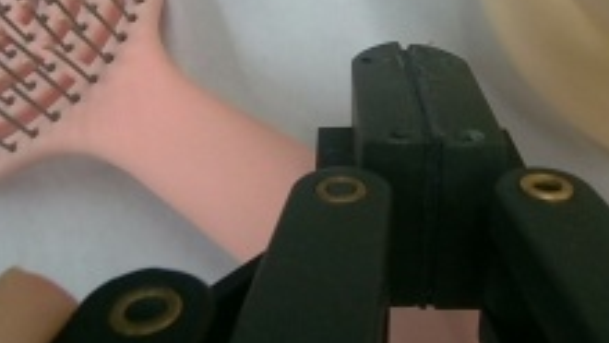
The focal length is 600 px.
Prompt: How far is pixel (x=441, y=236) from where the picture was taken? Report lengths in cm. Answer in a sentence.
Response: In this image, the depth of pixel (x=441, y=236) is roughly 8.1 cm.

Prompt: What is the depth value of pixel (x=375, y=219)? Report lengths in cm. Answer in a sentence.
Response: Along the camera's viewing axis, pixel (x=375, y=219) is 6.8 cm out.

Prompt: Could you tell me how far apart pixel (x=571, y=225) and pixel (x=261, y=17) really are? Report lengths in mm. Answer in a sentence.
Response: As the crow flies, pixel (x=571, y=225) to pixel (x=261, y=17) is 93 mm.

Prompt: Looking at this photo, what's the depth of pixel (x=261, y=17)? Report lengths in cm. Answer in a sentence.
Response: Pixel (x=261, y=17) sits 13.8 cm from the camera.

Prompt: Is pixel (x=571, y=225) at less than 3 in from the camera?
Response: yep

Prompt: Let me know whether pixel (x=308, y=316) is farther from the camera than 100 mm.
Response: nope

